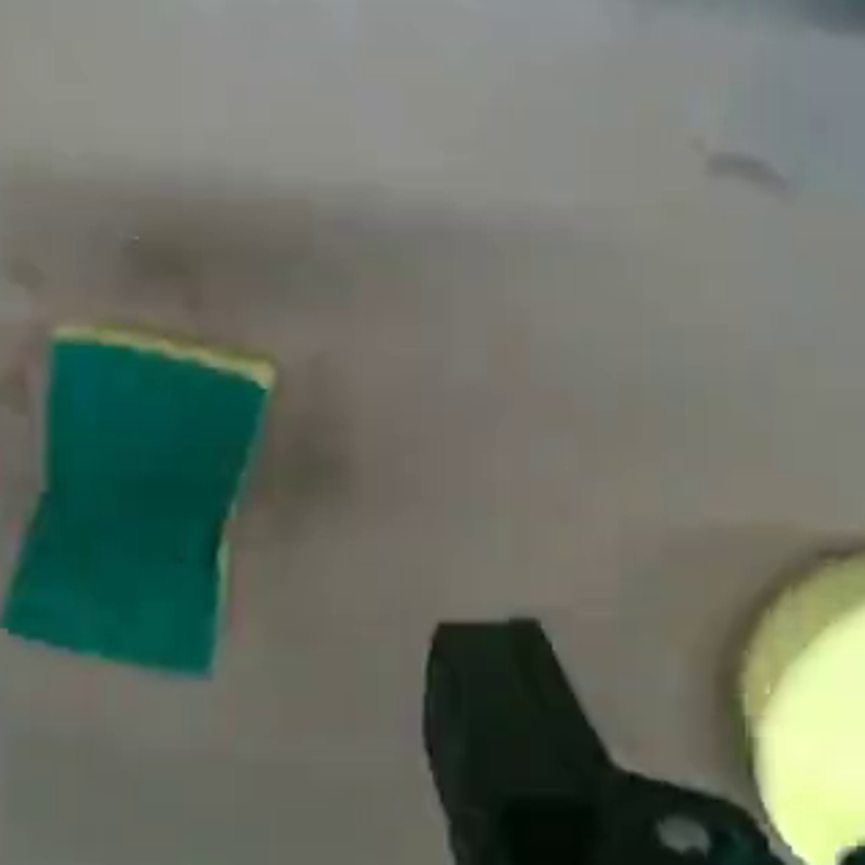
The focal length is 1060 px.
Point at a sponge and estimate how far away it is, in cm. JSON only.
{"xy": [150, 417], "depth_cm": 33.2}
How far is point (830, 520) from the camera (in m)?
0.36
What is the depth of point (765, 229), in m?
0.34
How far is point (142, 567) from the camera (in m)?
0.34
